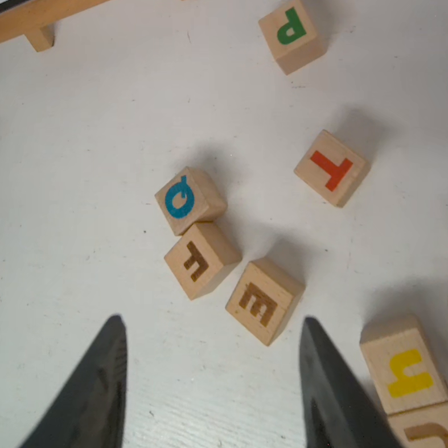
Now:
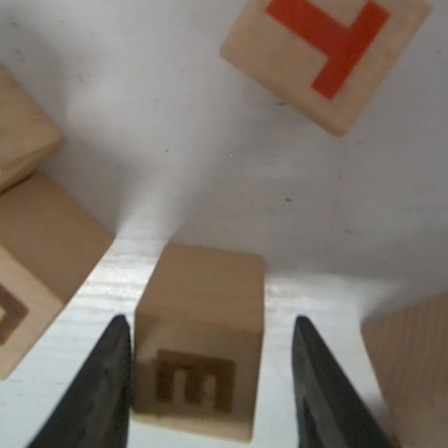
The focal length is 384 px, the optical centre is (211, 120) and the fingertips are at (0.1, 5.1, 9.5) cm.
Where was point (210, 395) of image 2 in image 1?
[260, 314]
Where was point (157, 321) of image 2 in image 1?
[250, 272]
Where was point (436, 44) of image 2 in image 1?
[395, 183]
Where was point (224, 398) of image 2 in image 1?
[265, 318]
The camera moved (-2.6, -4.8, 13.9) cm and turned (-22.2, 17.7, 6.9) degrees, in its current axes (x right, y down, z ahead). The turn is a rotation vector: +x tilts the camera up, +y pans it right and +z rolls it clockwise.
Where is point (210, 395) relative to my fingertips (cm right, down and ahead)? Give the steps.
Match in image 1: (260, 314)
Lens distortion: small
With the camera's turn undone = (260, 314) rotated by (22.2, -17.7, -6.9) degrees = (153, 151)
Parallax in y = 151 − 395 = -244 px
Pixels from centre = 151 − 120 = 31 px
Depth = (focal length × move down − pixels from centre × move ahead) ÷ parallax = (384 × (-4.8) − 31 × 13.9) ÷ (-244) = (-1843.2 − 430.9) ÷ (-244) = -2274.1 ÷ (-244) = 9.3 cm
Right of the camera ≈ 0.0 cm
Down from the camera ≈ 6.2 cm
From the fingertips = (right, down, depth) − fingertips = (0.0, 6.2, 9.3) − (0.1, 5.1, 9.5) = (-0.1, 1.1, -0.2) cm
Between the fingers? yes
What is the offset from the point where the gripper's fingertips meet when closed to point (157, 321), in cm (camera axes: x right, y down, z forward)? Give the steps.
Match in image 1: (250, 272)
Lens distortion: small
With the camera's turn undone = (250, 272) rotated by (22.2, -17.7, -6.9) degrees = (139, 118)
Parallax in y = 118 − 321 = -203 px
Pixels from centre = 118 − 120 = -2 px
Depth = (focal length × move down − pixels from centre × move ahead) ÷ parallax = (384 × (-4.8) − (-2) × 13.9) ÷ (-203) = (-1843.2 − (-27.8)) ÷ (-203) = -1815.4 ÷ (-203) = 8.9 cm
Right of the camera ≈ -1.3 cm
Down from the camera ≈ 4.4 cm
From the fingertips = (right, down, depth) − fingertips = (-1.3, 4.4, 8.9) − (0.1, 5.1, 9.5) = (-1.4, -0.7, -0.6) cm
Between the fingers? yes
